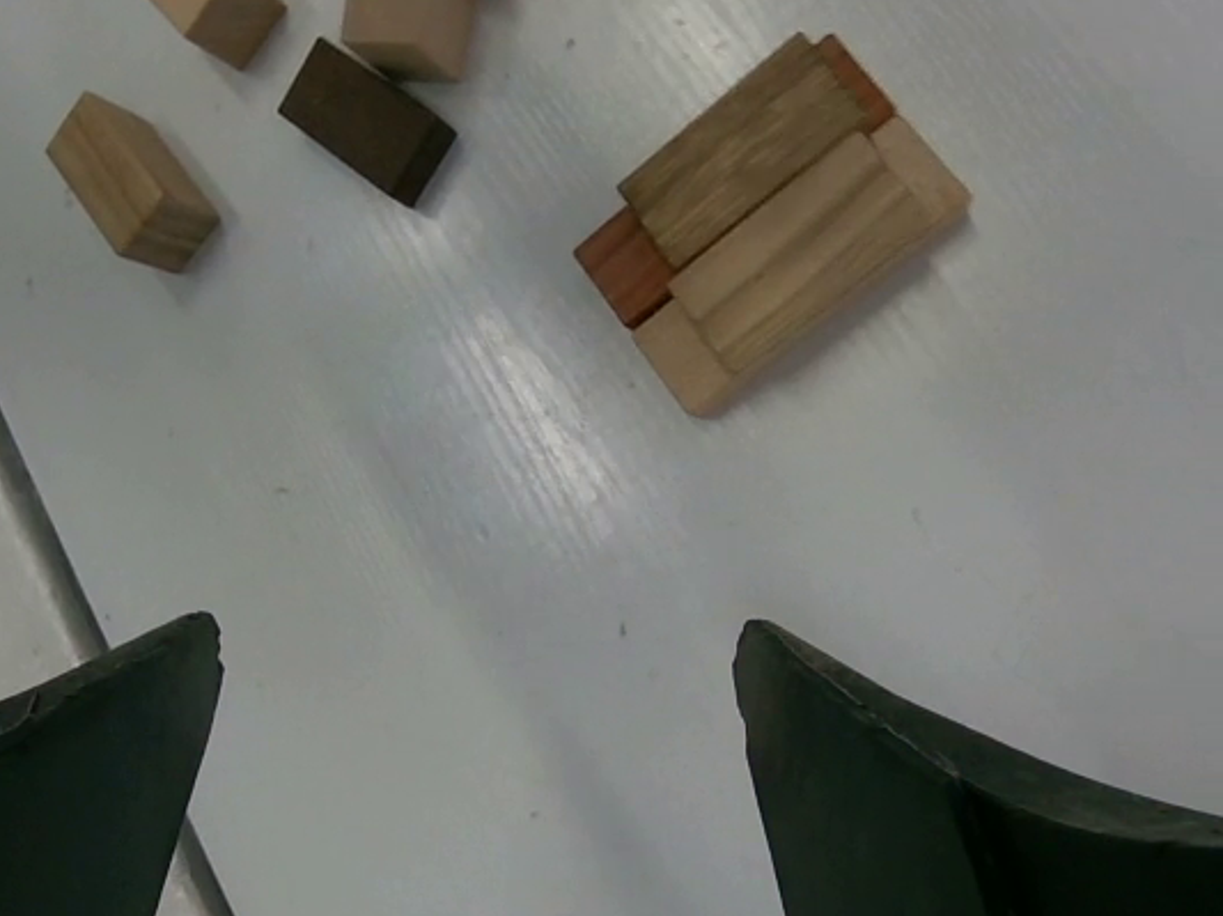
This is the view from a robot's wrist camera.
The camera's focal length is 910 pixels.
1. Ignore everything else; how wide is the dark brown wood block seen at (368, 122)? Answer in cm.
2.9 centimetres wide.
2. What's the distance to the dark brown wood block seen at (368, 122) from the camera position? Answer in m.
It's 0.297 metres away.
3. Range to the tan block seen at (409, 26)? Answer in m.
Approximately 0.273 metres.
